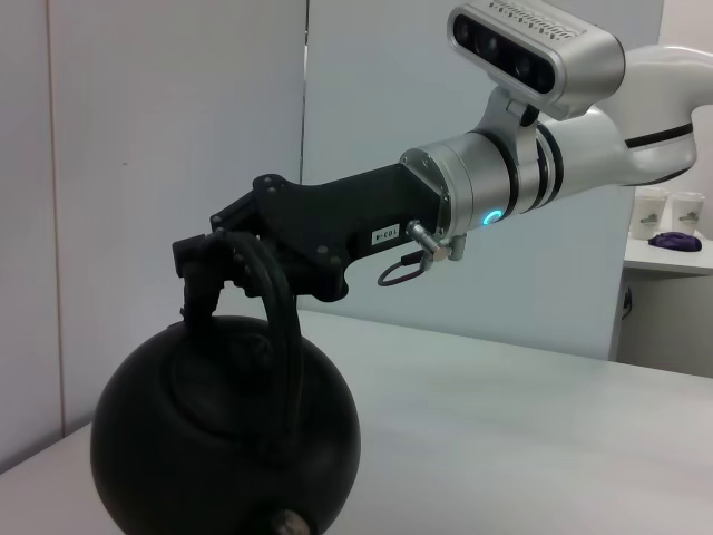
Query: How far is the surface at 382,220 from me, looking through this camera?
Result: 36.6 cm
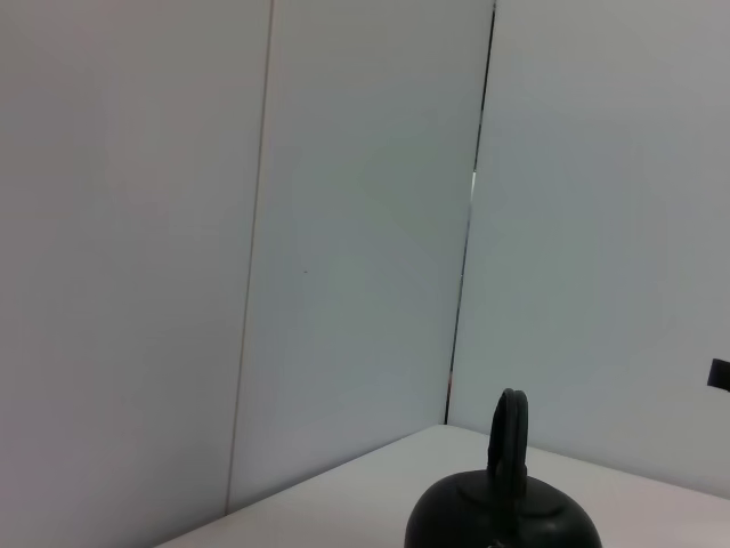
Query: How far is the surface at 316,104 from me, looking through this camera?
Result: 65.9 cm
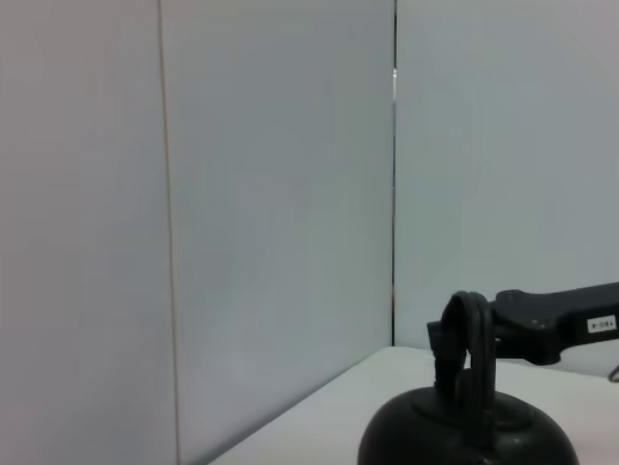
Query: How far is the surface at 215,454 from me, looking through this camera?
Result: 65.0 cm
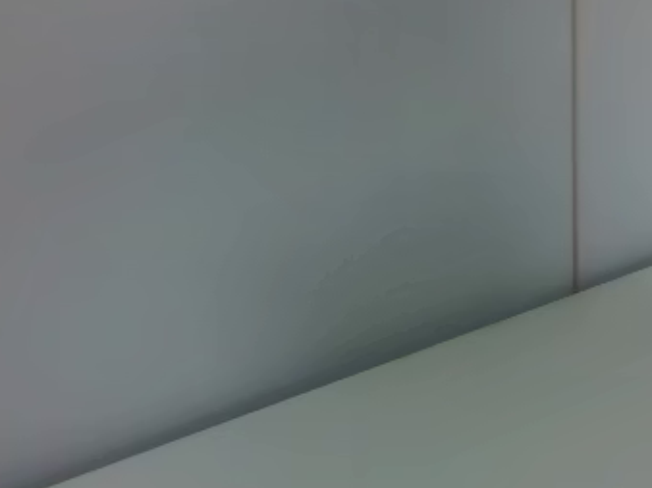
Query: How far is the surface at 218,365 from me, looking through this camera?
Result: 46.3 cm
